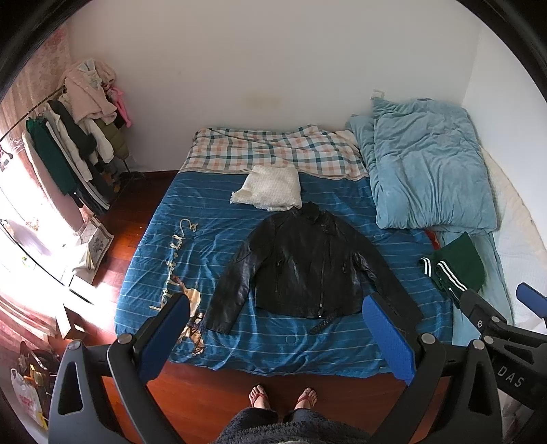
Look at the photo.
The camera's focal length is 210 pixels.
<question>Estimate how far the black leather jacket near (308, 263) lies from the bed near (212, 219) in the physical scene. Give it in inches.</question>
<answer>18.8 inches or so.</answer>
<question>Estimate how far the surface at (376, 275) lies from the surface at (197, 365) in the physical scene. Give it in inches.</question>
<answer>31.0 inches or so.</answer>
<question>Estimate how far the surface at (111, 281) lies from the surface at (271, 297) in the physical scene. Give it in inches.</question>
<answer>51.4 inches or so.</answer>
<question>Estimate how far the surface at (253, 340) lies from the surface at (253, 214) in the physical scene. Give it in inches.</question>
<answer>21.6 inches or so.</answer>
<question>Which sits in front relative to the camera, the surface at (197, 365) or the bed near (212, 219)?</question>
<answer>The surface at (197, 365), by the look of it.</answer>
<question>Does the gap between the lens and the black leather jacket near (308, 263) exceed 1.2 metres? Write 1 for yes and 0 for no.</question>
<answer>0</answer>
